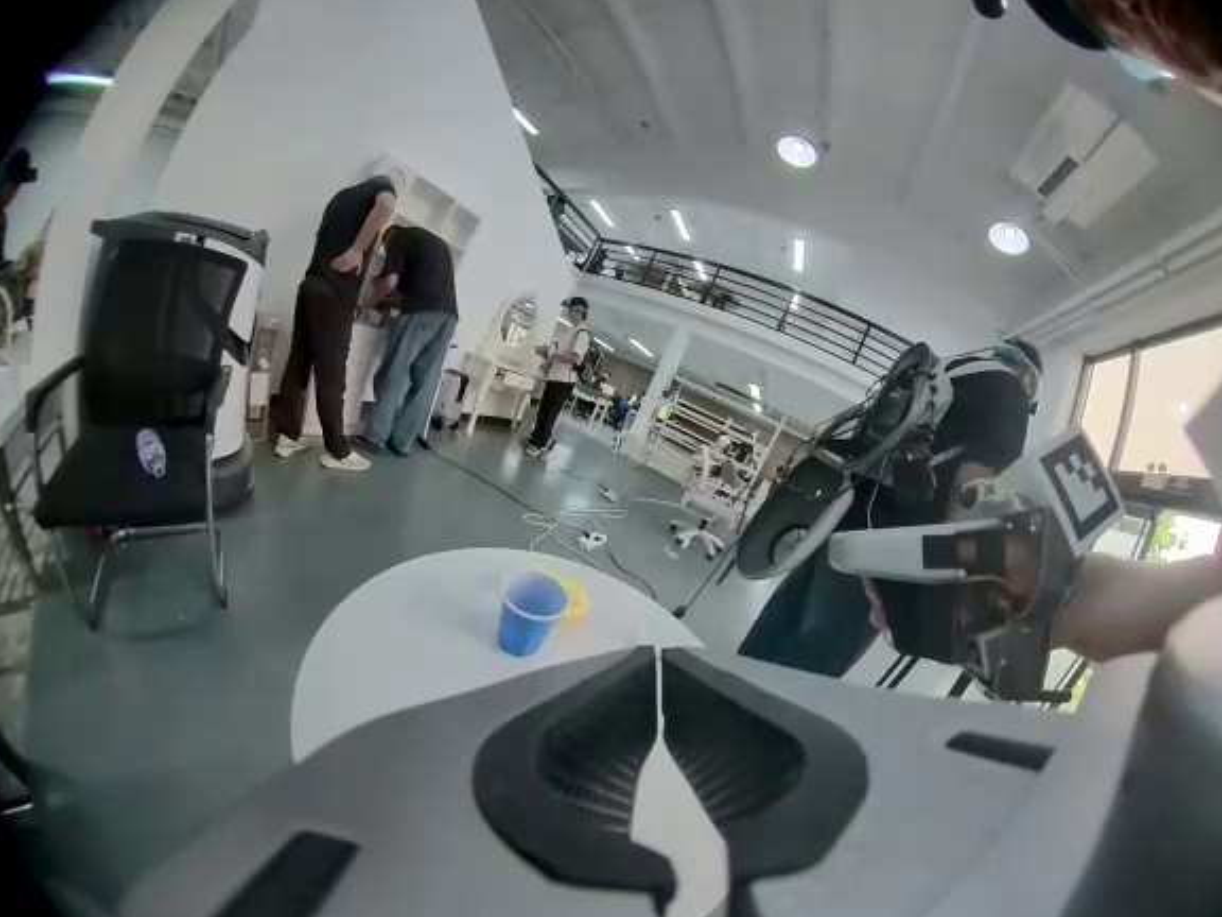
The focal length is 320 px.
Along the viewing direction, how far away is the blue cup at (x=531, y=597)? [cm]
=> 32.7
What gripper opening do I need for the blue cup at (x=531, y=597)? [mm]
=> 63
